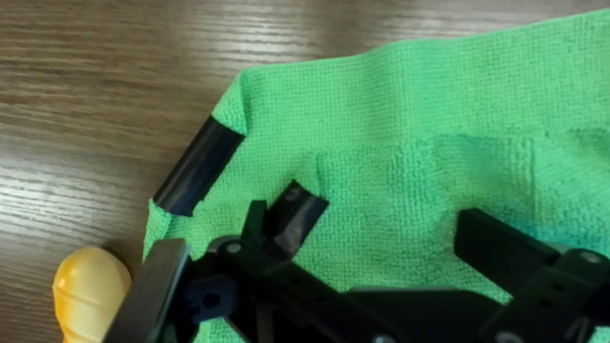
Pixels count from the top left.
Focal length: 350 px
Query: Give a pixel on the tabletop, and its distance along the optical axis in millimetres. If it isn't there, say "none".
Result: column 91, row 128, 183 mm
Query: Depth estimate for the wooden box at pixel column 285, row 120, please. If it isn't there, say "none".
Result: none
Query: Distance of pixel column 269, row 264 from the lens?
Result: 99 mm
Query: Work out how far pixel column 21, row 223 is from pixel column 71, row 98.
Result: 75 mm
